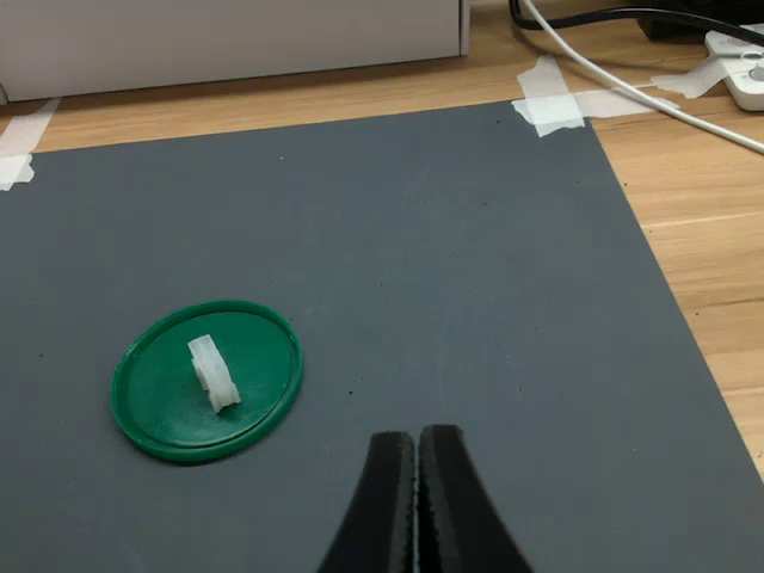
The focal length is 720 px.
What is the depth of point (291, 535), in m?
0.277
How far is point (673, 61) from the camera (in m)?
0.482
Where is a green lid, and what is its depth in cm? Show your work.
Position in the image: (155, 399)
Endpoints: (114, 419), (299, 345)
Size in pixels = √((299 − 114)² + (419 − 345)²) = 199 px
Actual size ≈ 8.6 cm
Depth = focal length × actual size / size in pixels = 720 × 8.6 / 199 = 31.1 cm
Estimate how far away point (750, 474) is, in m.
0.275
